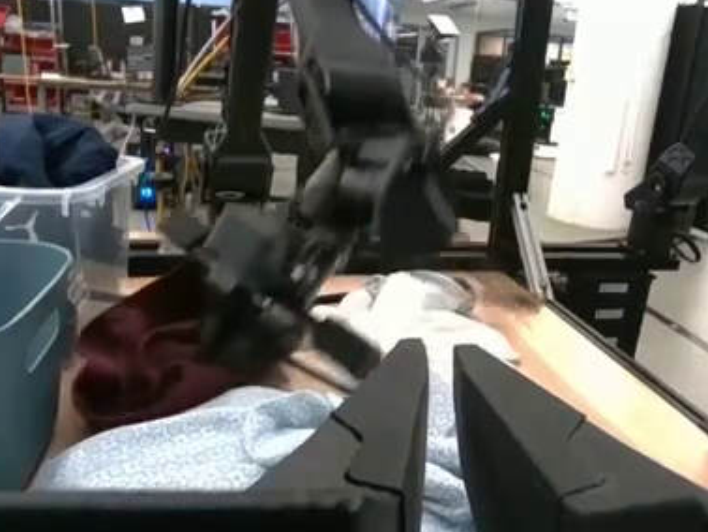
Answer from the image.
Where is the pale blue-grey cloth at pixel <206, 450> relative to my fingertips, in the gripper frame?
left by 104 mm, then down by 147 mm, then forward by 167 mm
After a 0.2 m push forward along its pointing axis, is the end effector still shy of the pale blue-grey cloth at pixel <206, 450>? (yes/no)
no
